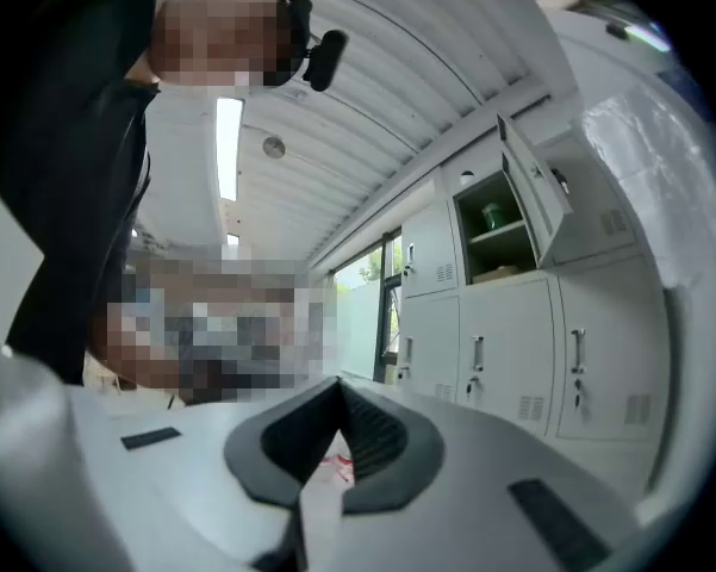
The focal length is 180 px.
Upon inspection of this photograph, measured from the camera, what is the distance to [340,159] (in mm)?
1653

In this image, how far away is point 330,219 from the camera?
104.01 inches

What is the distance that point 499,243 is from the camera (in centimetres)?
62.4

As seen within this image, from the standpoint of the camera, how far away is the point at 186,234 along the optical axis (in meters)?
2.896

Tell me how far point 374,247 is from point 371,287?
23.53 inches

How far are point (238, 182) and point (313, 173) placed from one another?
103.3 centimetres

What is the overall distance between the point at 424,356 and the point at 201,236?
14.750ft

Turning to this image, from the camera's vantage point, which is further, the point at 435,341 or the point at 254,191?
the point at 254,191

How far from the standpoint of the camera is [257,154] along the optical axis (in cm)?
153.2

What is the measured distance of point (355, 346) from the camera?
8.093 ft

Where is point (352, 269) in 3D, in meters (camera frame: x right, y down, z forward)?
(-0.102, -0.276, 3.073)

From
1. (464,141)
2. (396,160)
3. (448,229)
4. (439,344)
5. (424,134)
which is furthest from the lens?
(396,160)

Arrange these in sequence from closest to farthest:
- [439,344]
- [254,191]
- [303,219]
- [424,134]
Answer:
[439,344]
[424,134]
[254,191]
[303,219]

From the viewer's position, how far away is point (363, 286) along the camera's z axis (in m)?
2.640

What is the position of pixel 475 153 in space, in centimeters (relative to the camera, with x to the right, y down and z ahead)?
(94.0, -104.7, 112.1)

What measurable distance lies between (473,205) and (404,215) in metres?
1.309

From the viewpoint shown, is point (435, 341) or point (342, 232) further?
point (342, 232)

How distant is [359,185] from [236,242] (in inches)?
88.06

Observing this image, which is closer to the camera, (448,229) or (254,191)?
(448,229)

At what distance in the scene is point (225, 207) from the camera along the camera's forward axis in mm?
2315

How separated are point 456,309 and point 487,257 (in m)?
0.340

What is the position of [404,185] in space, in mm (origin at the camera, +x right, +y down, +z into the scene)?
(480, -1023, 1696)

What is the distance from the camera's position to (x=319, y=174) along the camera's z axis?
1849 mm
